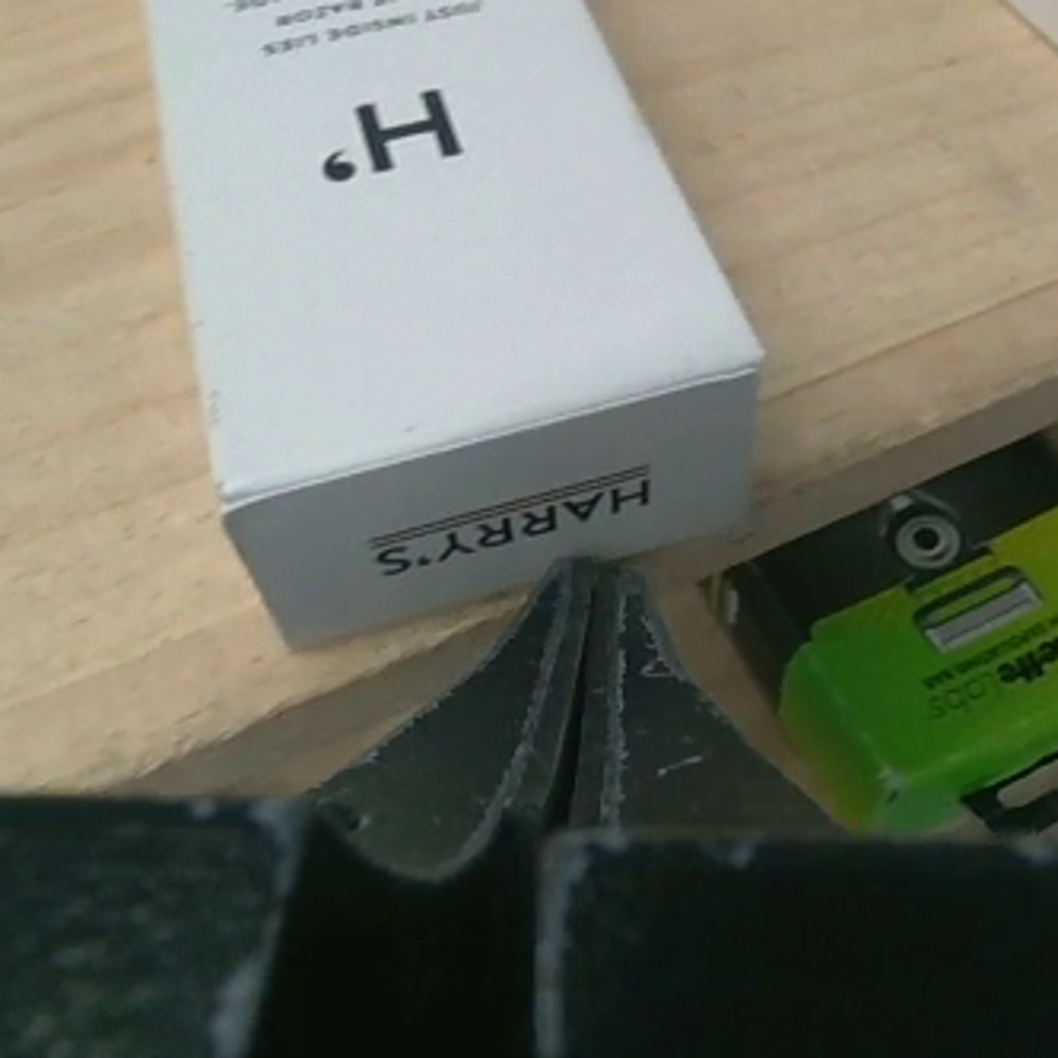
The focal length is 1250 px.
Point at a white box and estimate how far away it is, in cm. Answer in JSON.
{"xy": [481, 357], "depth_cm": 12.5}
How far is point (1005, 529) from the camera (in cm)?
34.5
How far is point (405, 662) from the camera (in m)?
0.144
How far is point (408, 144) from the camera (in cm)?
14.3
